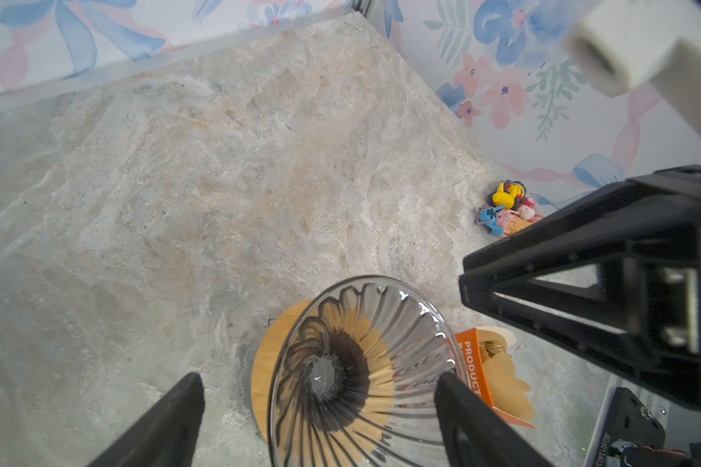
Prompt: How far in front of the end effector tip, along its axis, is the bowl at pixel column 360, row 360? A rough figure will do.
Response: Something like 3 in.

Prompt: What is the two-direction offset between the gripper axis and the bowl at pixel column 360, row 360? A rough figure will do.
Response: Move 1 in right and 3 in down.

